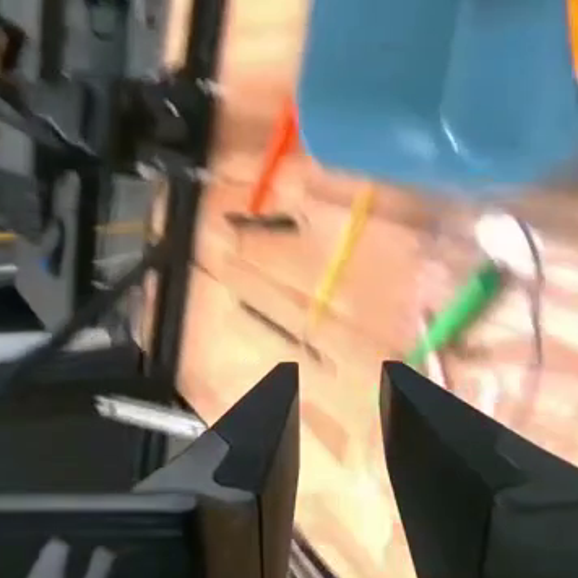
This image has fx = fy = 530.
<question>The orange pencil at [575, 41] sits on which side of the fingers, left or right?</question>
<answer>Right</answer>
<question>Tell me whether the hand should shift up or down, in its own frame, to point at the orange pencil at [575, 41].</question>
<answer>Up</answer>
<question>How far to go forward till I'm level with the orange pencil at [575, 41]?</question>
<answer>236mm</answer>
